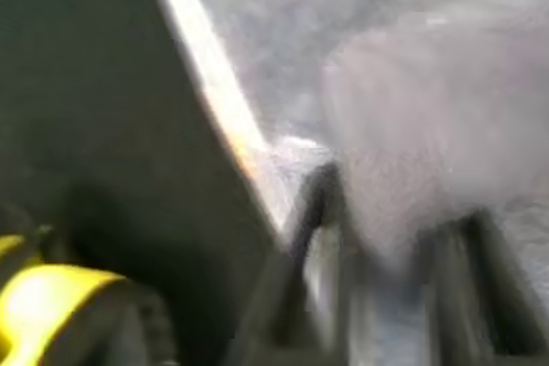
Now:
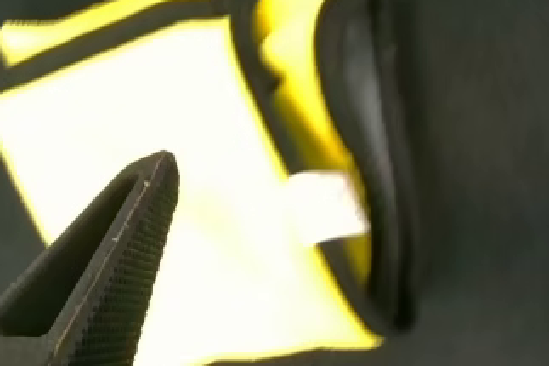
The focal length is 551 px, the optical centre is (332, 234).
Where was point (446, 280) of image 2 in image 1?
out of view
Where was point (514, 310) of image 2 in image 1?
out of view
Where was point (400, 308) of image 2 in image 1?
out of view
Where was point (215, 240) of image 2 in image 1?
out of view
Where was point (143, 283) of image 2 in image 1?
on the gripper
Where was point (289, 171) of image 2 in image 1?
out of view
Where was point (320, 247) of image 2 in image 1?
out of view
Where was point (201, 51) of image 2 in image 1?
out of view
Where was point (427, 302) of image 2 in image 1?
out of view
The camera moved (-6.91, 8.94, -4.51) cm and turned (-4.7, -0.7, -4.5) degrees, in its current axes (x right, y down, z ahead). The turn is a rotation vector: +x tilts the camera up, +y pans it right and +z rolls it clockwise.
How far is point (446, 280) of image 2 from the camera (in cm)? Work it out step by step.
Match in image 1: out of view, so can't triangulate
Estimated depth ≈ 25.9 cm
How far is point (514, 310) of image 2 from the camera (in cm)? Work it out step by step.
Match in image 1: out of view, so can't triangulate
Estimated depth ≈ 26.0 cm
